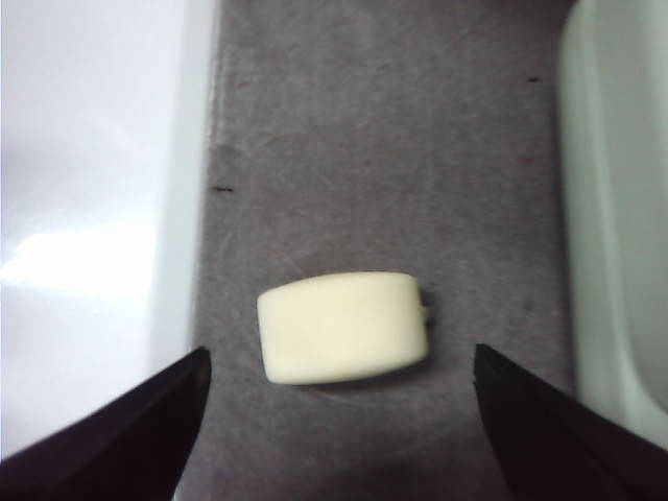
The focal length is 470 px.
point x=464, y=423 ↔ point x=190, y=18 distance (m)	0.222
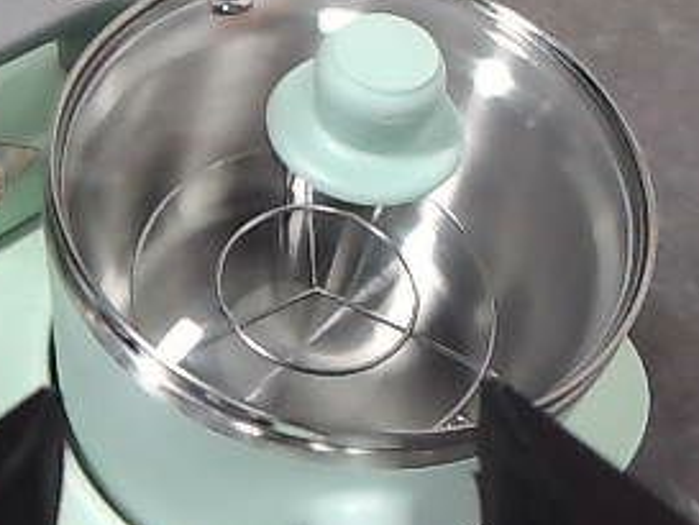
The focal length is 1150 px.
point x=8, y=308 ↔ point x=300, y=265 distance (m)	0.095
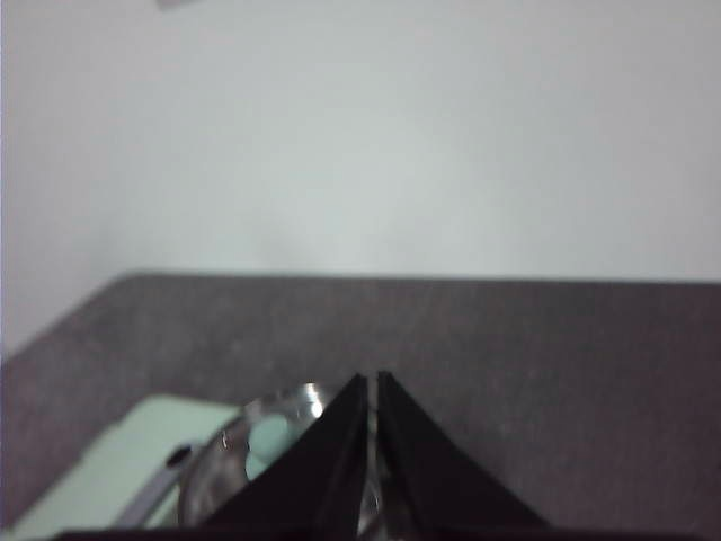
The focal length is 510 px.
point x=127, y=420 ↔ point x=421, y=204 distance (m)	0.472
